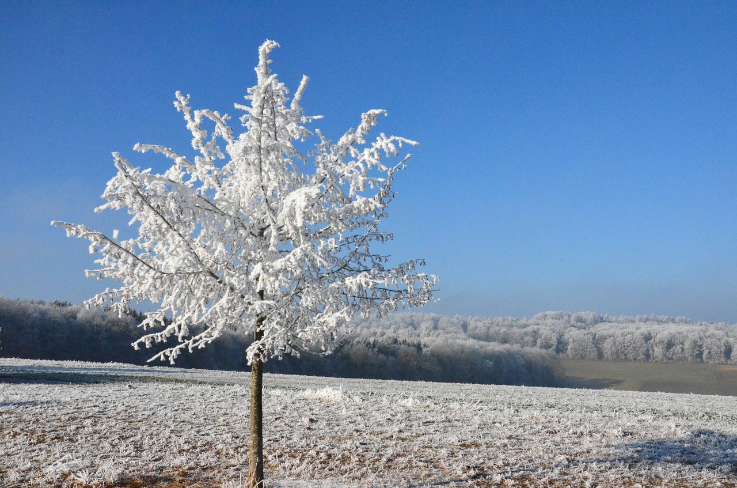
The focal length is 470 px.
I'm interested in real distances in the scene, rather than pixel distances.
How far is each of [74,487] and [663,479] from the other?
10.0m

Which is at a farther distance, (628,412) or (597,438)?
(628,412)

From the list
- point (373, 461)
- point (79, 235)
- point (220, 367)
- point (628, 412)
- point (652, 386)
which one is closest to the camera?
point (79, 235)

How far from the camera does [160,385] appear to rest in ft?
66.3

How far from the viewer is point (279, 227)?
6770 millimetres

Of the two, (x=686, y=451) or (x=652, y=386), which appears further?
(x=652, y=386)

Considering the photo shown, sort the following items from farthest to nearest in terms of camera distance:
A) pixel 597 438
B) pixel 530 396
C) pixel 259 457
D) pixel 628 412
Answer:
pixel 530 396 > pixel 628 412 > pixel 597 438 > pixel 259 457

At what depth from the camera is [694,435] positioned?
12047 mm

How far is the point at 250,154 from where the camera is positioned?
6.28 meters

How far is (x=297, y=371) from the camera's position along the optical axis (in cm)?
7525

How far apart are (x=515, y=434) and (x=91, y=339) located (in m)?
61.3

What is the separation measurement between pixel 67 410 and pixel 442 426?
10668mm

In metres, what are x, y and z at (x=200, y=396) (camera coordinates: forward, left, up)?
(16.75, 6.05, -5.48)

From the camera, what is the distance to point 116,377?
23078 mm

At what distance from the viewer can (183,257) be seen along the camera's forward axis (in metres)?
5.80

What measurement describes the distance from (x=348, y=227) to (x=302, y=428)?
744 cm

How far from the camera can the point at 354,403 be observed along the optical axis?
1608cm

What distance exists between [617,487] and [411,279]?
18.0 ft

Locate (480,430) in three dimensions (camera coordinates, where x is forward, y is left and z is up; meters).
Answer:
(12.28, -2.95, -4.90)

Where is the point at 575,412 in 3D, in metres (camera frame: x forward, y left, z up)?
(16.05, -7.12, -5.79)

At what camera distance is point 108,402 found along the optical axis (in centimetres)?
1491

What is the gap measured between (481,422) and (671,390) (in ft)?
164
